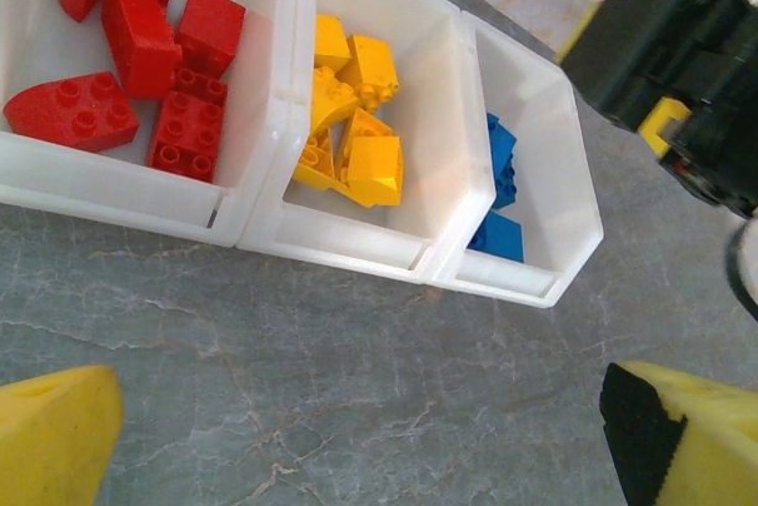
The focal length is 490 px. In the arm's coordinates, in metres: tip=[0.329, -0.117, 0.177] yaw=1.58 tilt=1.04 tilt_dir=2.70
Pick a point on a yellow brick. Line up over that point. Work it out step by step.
Yellow brick: at (330, 54)
Spot straight below the gripper: (142, 418)
Error right in the image ≈ 0.069 m
Error up in the image ≈ 0.211 m
Image right, in the arm's axes = (cos(yaw), sin(yaw)) = (cos(1.58), sin(1.58)) = (-0.009, 1.000)
Image up, in the arm's axes = (-sin(yaw), cos(yaw)) = (-1.000, -0.009)
Move = error right × image right + error up × image up = 0.069 × (-0.009, 1.000) + 0.211 × (-1.000, -0.009) = (-0.212, 0.067) m
Target = tip + move = (0.329, -0.117) + (-0.212, 0.067) = (0.117, -0.050) m
Distance to move = √((-0.212)² + 0.067²) = 0.222 m
Lined up to begin with (within 0.02 m)? 0.222 ≥ 0.02, so no
